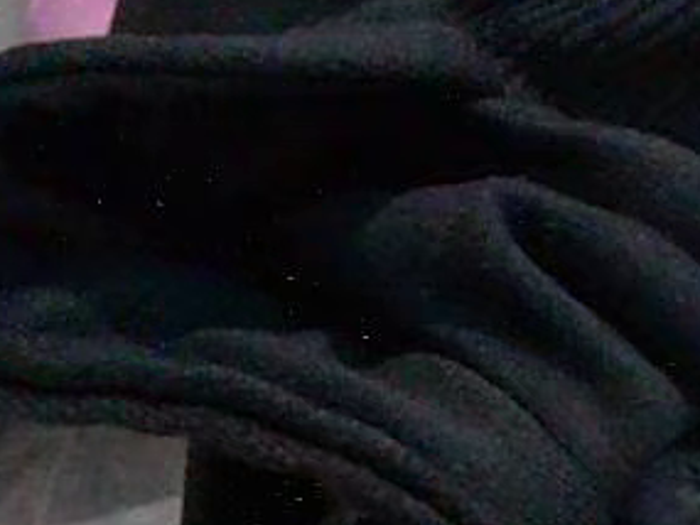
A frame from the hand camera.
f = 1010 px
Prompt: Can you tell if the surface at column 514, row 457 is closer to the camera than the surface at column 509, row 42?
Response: yes

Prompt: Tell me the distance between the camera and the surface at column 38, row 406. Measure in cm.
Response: Depth: 6.9 centimeters.

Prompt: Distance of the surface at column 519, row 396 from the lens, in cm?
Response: Close to 7.1 centimeters.

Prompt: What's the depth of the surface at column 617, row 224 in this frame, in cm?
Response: Around 7.9 centimeters.

